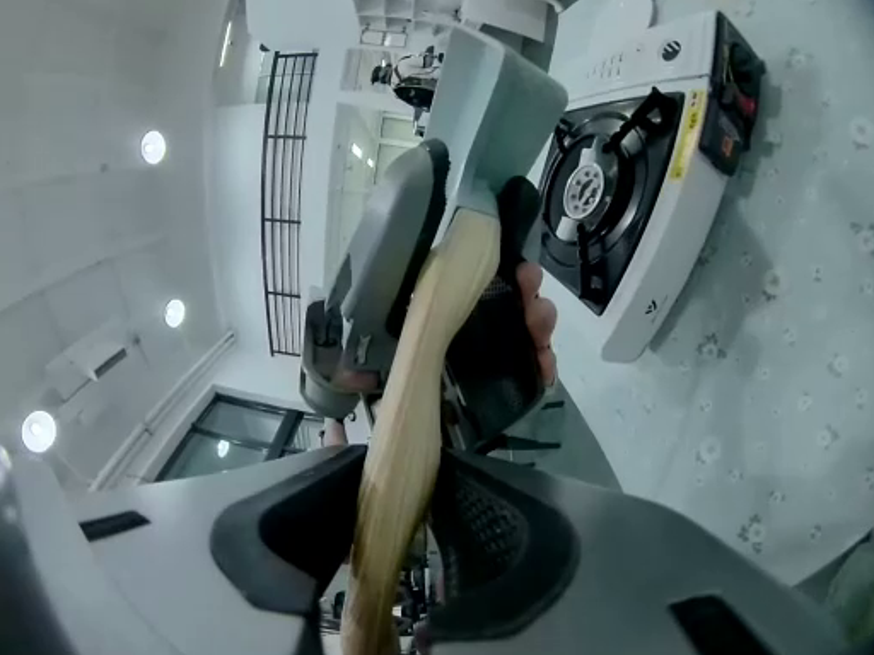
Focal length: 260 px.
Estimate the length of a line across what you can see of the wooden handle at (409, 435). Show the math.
Physical size ≈ 2.3 cm
Edges: (374, 426), (440, 443)
Apparent size = √((440 − 374)² + (443 − 426)²) = 68 px
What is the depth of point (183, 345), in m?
4.200
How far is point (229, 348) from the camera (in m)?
5.337
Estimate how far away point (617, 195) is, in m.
0.195
